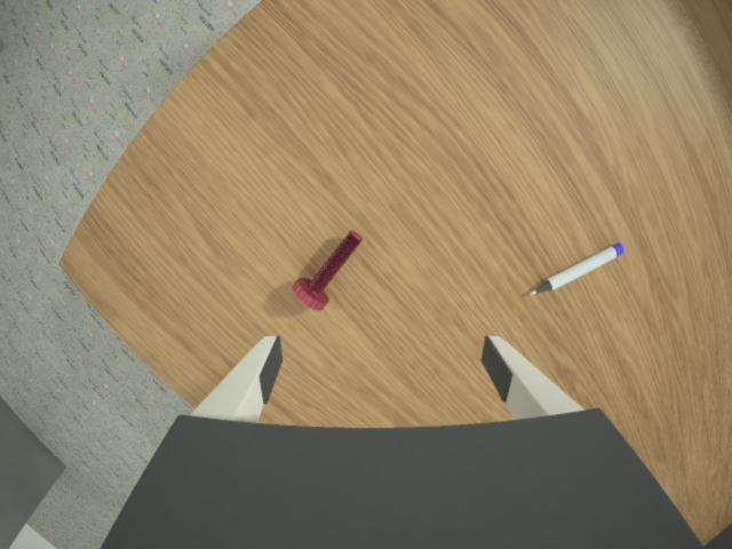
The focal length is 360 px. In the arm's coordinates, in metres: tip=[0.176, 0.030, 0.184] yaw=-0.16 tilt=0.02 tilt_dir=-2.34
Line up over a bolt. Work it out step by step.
Bolt: pixel (315, 287)
Going straight down, the gripper lands at: (377, 265)
Gap right in the image ≈ -0.046 m
Gap up in the image ≈ -0.011 m
Image right, in the arm's axes = (cos(yaw), sin(yaw)) = (cos(-0.16), sin(-0.16)) = (0.987, -0.159)
Image up, in the arm's axes = (-sin(yaw), cos(yaw)) = (0.159, 0.987)
Move = gap right * image right + gap up * image up = -0.046 * (0.987, -0.159) + (-0.011) * (0.159, 0.987) = (-0.047, -0.004) m
Target = tip + move = (0.176, 0.030) + (-0.047, -0.004) = (0.129, 0.026) m
Distance to move = sqrt((-0.047)^2 + (-0.004)^2) = 0.047 m
Lined up before moving (within 0.02 m)? 0.047 >= 0.02, so no
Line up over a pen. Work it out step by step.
Pen: pixel (580, 269)
Going straight down, the gripper lands at: (377, 265)
Gap right in the image ≈ 0.171 m
Gap up in the image ≈ 0.002 m
Image right, in the arm's axes = (cos(yaw), sin(yaw)) = (cos(-0.16), sin(-0.16)) = (0.987, -0.159)
Image up, in the arm's axes = (-sin(yaw), cos(yaw)) = (0.159, 0.987)
Move = gap right * image right + gap up * image up = 0.171 * (0.987, -0.159) + 0.002 * (0.159, 0.987) = (0.169, -0.025) m
Target = tip + move = (0.176, 0.030) + (0.169, -0.025) = (0.345, 0.005) m
Distance to move = sqrt(0.169^2 + (-0.025)^2) = 0.171 m
Lined up before moving (within 0.02 m)? 0.171 >= 0.02, so no
